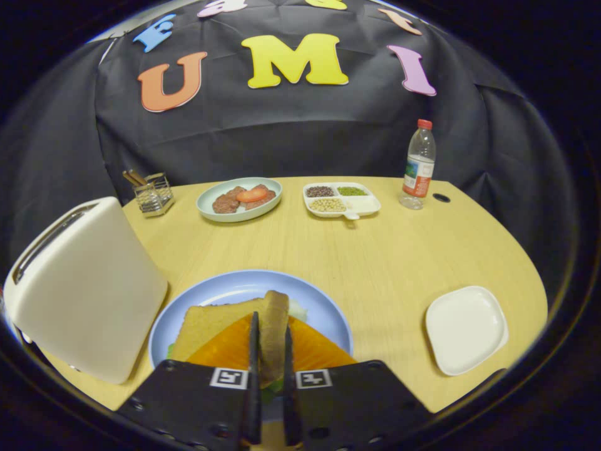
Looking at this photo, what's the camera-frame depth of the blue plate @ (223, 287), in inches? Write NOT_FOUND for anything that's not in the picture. approximately 8.6 in
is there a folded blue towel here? nope
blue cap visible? nope
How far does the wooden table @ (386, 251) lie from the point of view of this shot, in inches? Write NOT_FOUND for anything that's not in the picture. approximately 12.0 in
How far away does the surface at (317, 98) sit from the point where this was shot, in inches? approximately 22.6 in
